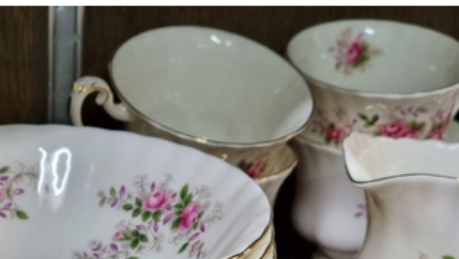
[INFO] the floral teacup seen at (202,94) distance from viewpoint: 757 mm
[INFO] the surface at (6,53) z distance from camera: 702 mm
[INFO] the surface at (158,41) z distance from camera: 739 mm
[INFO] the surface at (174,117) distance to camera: 755 mm
